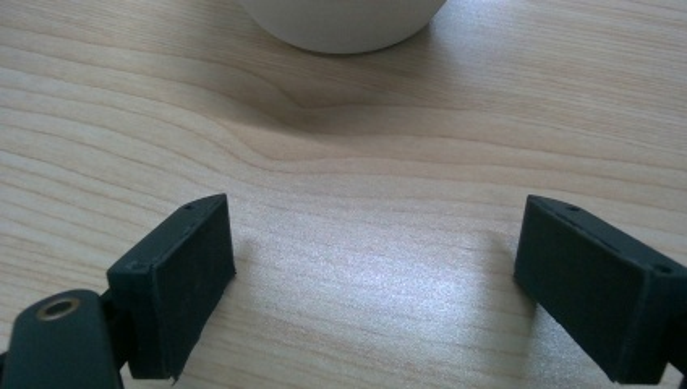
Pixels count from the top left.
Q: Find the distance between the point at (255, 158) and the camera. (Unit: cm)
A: Depth: 11.9 centimetres.
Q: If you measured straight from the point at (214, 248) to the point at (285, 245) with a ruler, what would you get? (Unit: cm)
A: They're about 3.0 centimetres apart.
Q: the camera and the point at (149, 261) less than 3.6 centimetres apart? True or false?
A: false
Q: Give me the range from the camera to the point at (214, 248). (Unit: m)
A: That's 0.077 metres.
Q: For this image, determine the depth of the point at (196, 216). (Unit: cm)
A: Depth: 7.4 centimetres.
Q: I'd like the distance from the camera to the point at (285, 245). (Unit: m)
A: Roughly 0.104 metres.
